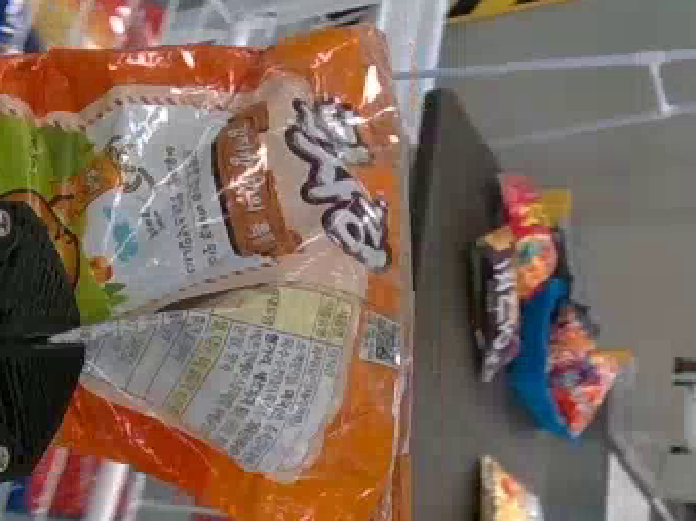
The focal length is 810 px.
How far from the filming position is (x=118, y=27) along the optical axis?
1.433ft

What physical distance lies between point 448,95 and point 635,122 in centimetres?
53.2

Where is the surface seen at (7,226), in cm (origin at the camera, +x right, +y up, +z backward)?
(-6.1, 0.6, -14.5)

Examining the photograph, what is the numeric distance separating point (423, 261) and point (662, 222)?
68.2cm

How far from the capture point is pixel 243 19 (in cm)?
50.3

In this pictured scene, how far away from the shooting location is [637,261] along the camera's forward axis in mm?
1741

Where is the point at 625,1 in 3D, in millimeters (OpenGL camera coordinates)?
(624, 584, -1872)

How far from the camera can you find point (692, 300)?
182.1cm

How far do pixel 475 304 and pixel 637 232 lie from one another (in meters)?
0.54

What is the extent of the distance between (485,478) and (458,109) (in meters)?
0.60

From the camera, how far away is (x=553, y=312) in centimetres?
151.0

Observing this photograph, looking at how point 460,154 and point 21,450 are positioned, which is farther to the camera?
point 460,154

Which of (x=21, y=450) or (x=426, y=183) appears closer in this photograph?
(x=21, y=450)

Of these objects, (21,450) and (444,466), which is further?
(444,466)

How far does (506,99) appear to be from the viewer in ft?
5.91

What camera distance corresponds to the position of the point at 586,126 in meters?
1.69

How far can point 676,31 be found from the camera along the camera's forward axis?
68.87 inches

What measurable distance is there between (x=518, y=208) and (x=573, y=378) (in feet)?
1.11

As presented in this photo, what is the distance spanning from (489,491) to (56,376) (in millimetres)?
1203

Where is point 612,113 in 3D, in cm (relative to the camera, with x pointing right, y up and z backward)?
(54.1, 29.8, -167.9)

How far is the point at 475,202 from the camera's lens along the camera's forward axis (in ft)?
4.51
